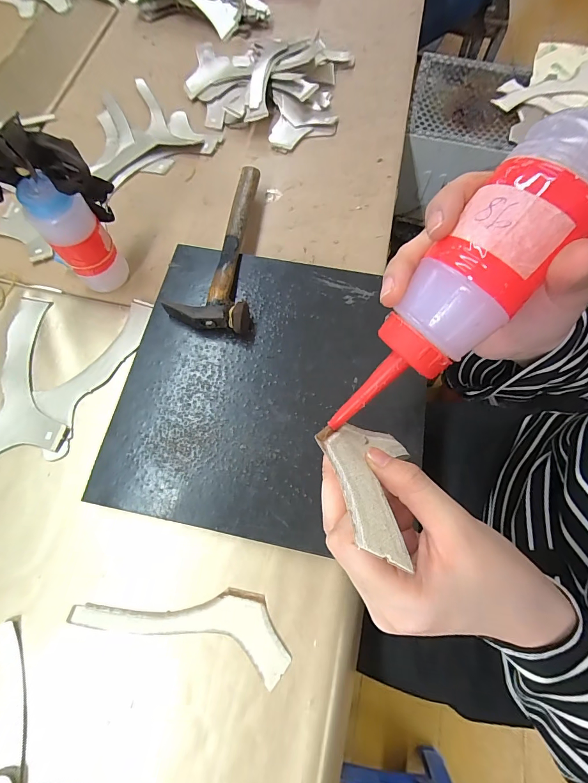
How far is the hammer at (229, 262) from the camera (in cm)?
41.2
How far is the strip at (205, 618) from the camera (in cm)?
31.1
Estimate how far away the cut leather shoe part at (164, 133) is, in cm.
52.5
